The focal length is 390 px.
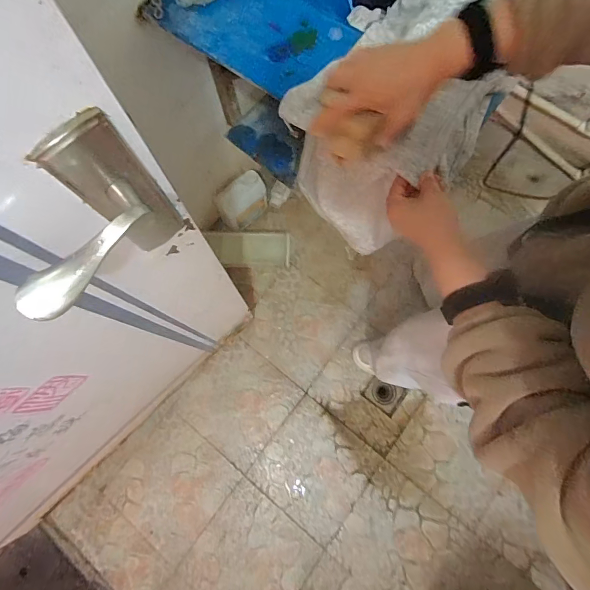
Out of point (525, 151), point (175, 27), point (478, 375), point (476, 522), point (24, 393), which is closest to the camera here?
point (478, 375)

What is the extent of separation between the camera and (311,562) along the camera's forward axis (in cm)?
112.7

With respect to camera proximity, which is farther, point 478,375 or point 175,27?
point 175,27

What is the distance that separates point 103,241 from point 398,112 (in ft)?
1.062

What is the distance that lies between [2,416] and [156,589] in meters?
0.890

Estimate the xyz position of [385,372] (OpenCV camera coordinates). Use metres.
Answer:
(0.235, 0.194, 1.081)

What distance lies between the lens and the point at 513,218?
1273 mm

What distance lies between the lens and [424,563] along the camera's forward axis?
3.681 feet

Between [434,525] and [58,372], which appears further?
[434,525]

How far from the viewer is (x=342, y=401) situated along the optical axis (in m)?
1.226

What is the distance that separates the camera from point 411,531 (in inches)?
44.83

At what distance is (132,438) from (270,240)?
2.364 ft

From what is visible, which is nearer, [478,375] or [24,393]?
[478,375]

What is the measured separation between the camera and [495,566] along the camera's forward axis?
3.642ft

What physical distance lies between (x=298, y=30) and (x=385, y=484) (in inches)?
44.64

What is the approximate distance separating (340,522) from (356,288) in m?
0.658

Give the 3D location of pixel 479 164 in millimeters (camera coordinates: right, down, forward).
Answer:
(614, -446, 1297)

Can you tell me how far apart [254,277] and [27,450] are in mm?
764

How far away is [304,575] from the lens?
3.666 feet

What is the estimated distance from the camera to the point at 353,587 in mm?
1120

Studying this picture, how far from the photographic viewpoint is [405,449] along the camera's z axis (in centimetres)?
119.0

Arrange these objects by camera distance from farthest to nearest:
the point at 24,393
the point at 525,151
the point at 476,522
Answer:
the point at 525,151 → the point at 476,522 → the point at 24,393

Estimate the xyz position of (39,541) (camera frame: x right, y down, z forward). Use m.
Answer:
(-0.691, 0.650, 1.095)
